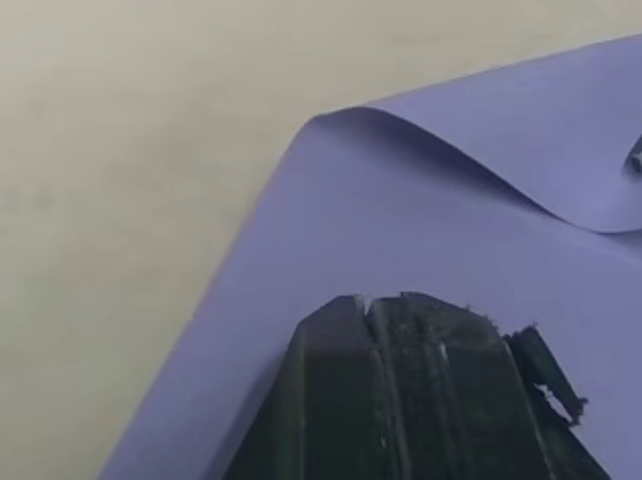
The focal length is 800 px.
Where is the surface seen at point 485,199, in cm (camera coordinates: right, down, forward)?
(2.4, -0.6, 11.5)

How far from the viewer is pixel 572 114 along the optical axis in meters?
0.117

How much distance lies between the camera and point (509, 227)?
11.4 cm

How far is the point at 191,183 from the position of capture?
0.384 feet

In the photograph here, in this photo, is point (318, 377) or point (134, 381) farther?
point (134, 381)

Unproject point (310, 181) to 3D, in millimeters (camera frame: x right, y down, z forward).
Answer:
(-1, -8, 115)

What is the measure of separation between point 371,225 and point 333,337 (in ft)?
0.126

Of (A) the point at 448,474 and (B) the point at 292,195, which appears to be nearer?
(A) the point at 448,474

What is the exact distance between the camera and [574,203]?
114mm

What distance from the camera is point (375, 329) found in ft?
0.248

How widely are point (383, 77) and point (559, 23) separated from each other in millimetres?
40

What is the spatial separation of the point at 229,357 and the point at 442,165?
42 mm

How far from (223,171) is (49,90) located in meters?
0.035

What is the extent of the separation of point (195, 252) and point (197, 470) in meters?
0.032

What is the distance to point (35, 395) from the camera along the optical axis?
0.317 feet

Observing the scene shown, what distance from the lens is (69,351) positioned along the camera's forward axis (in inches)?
3.97

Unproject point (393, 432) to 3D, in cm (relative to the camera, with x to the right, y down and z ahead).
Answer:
(0.6, 1.5, 6.3)

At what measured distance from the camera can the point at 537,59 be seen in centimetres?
12.0

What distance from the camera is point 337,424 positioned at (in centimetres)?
6.3

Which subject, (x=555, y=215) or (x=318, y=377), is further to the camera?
(x=555, y=215)

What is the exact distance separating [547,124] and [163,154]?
57mm
